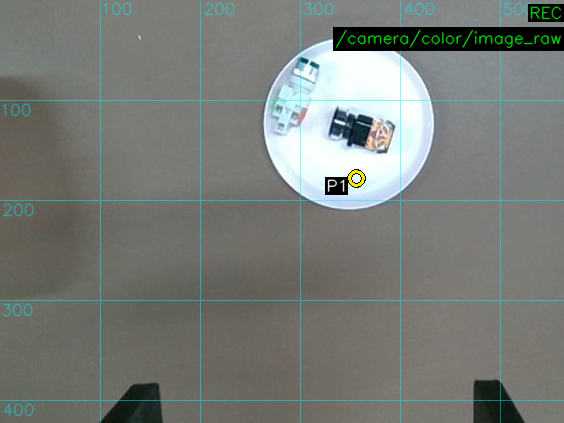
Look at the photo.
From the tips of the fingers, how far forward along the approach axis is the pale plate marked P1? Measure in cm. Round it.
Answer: 44
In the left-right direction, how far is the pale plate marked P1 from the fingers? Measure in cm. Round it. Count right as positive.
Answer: 2
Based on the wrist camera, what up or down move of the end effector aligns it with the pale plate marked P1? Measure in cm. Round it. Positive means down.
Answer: -3
